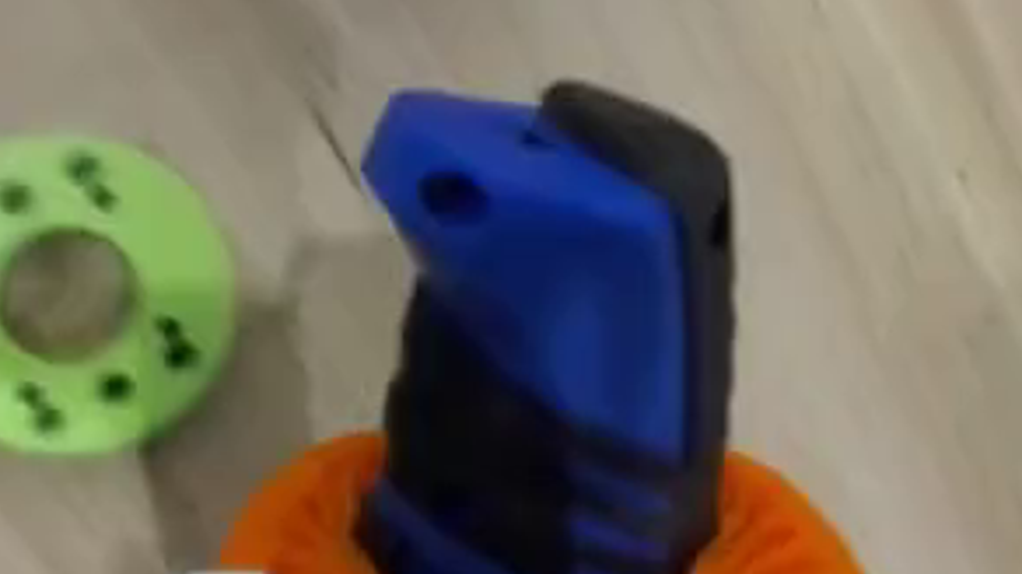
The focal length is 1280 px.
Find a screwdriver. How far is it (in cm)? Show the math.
Pixel: (544, 397)
Opposite edges: (380, 467), (723, 474)
Span in the image = √((723 − 380)² + (474 − 467)²) = 343 px
Real span ≈ 4.4 cm
Depth = focal length × real span / span in the image = 1280 × 4.4 / 343 = 16.4 cm
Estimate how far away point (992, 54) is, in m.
0.459
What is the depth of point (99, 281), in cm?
35.6
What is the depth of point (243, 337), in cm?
37.6
